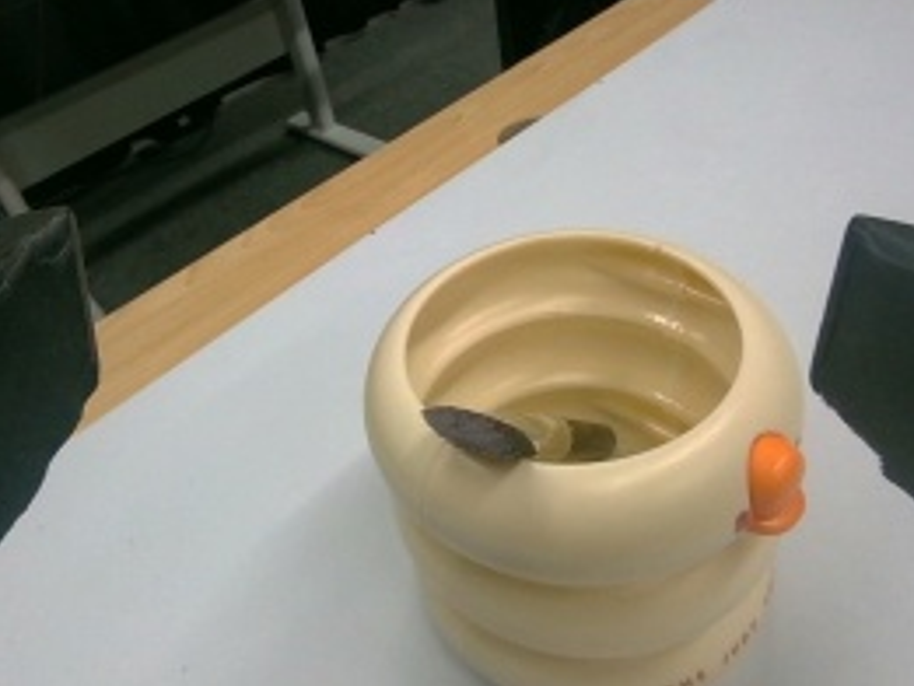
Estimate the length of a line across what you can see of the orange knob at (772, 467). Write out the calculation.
Real size ≈ 2.1 cm
Edge pixels: (772, 432), (772, 533)
Apparent size = 533 − 432 = 101 px
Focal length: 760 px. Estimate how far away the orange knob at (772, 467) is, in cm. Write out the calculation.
Depth = focal length × real size / apparent size = 760 × 2.1 / 101 = 15.8 cm
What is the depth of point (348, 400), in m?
0.318
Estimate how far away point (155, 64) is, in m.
1.659
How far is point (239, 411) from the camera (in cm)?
32.5
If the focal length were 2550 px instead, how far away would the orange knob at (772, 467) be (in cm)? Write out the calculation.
Depth = focal length × real size / apparent size = 2550 × 2.1 / 101 = 53.0 cm
